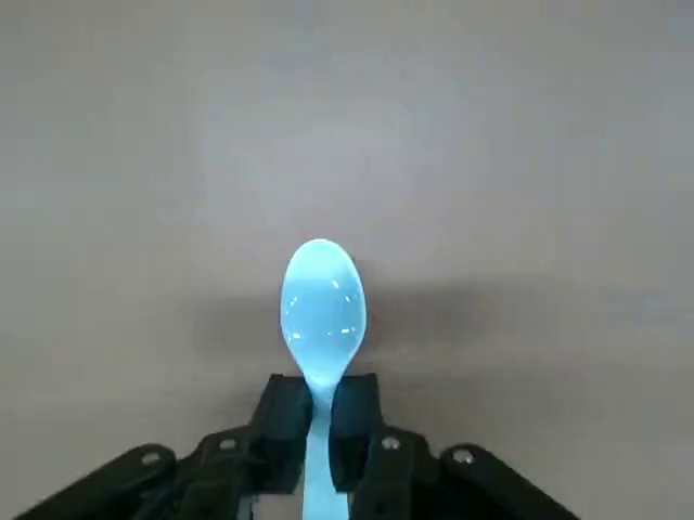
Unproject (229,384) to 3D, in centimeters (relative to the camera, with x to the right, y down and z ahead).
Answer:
(-6.3, 6.2, 21.6)

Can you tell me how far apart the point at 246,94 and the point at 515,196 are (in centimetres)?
14.2

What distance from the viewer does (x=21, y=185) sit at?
0.209 metres

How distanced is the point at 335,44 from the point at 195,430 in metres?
0.208

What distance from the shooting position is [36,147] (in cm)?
20.8

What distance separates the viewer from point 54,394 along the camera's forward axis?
0.217 m

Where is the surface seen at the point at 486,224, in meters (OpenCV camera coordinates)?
(0.068, -0.020, 0.209)

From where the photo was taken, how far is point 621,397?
0.216 m

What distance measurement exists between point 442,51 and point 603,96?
0.269 feet

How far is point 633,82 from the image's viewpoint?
0.203m

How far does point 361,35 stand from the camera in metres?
0.202

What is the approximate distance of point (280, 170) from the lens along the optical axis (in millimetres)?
208

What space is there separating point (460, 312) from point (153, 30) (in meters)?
0.206

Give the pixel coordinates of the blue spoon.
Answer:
(322, 301)

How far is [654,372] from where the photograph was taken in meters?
0.214
